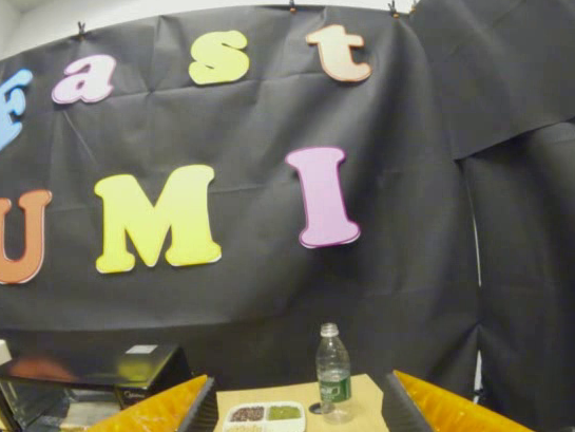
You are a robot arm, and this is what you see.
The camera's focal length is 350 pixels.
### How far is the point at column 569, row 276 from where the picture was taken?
Maybe 52.6 centimeters.

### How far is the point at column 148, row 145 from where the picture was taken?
Maybe 90.9 centimeters.

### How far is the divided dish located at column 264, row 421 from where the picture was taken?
Maybe 54.9 centimeters.

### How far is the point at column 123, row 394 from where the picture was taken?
Maybe 36.9 centimeters.

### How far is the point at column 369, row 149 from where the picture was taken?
Maybe 93.3 centimeters.

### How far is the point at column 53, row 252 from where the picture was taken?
Maybe 79.5 centimeters.

